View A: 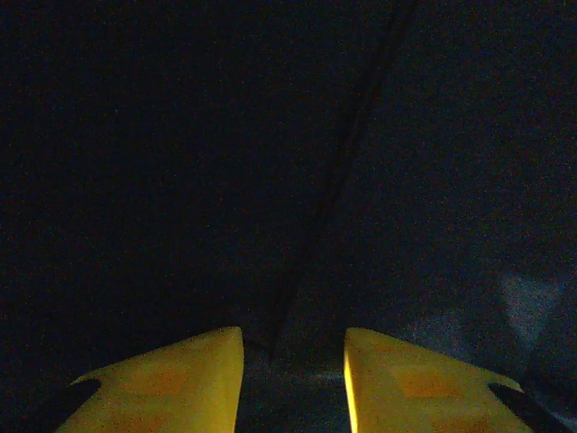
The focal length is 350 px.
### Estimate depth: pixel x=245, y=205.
7.7 cm

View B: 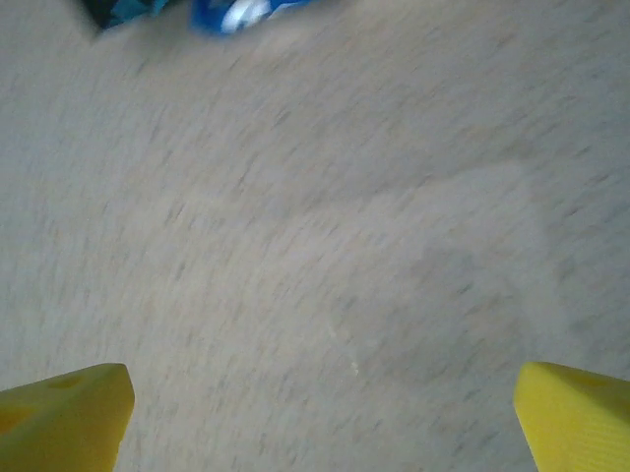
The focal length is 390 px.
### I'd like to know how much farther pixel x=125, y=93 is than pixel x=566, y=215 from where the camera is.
7.5 cm

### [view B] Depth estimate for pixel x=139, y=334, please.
22.3 cm

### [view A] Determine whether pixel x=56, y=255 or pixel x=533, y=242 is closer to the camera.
Pixel x=56, y=255

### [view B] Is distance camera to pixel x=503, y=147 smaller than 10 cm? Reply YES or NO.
NO

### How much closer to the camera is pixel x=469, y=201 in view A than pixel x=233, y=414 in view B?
10.8 cm

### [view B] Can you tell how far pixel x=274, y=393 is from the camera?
19.7 cm

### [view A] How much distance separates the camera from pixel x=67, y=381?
8.9 cm

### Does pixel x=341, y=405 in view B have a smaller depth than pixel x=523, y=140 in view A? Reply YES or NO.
NO

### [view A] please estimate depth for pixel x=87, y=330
8.3 cm

